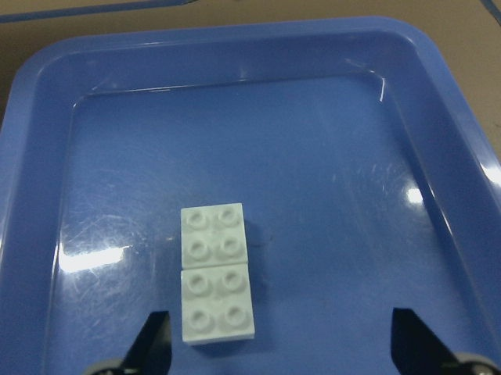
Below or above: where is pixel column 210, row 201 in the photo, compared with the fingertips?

Above

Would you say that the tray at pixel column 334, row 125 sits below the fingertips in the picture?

No

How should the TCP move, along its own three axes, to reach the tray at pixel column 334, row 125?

Right: 1.7 inches, up: 3.6 inches and forward: 3.6 inches

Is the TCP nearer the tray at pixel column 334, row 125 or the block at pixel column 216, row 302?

The block

